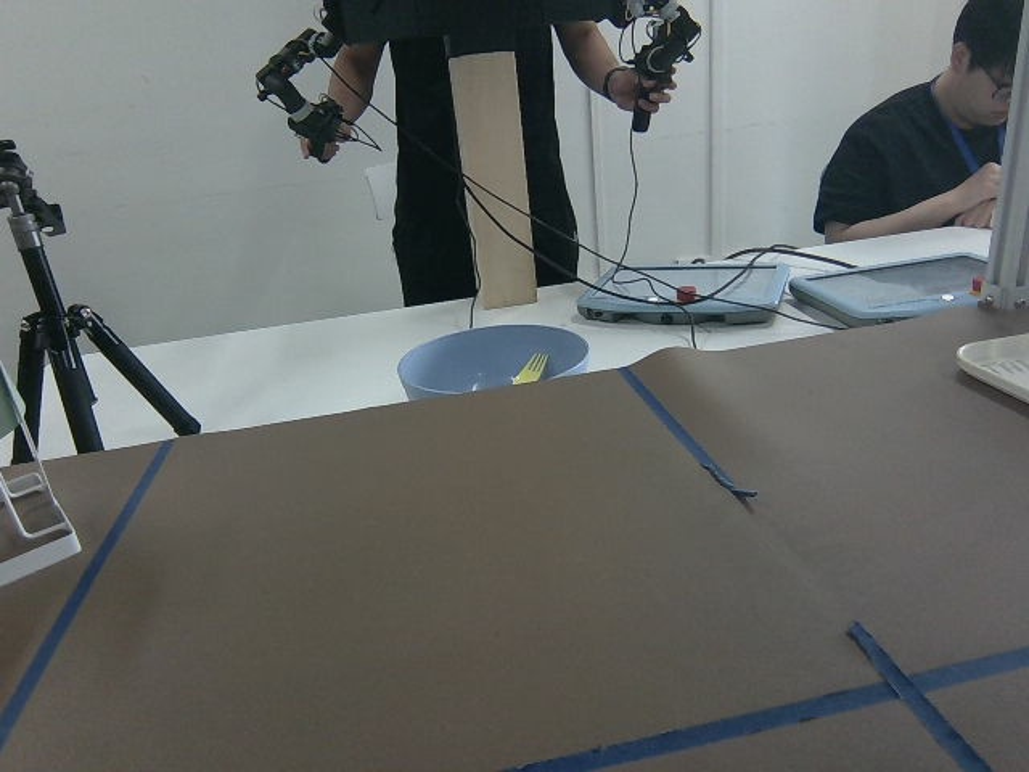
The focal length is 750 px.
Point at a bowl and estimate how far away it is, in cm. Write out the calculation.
Location: (470, 361)
Opposite edges: (397, 371), (585, 344)
Size in the image = √((585 − 397)² + (371 − 344)²) = 190 px
Physical size ≈ 19.5 cm
Distance = focal length × physical size ÷ size in the image = 750 × 19.5 ÷ 190 = 77.0 cm
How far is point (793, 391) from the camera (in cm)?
59.7
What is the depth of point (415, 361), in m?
0.78
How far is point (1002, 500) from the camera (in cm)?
43.1
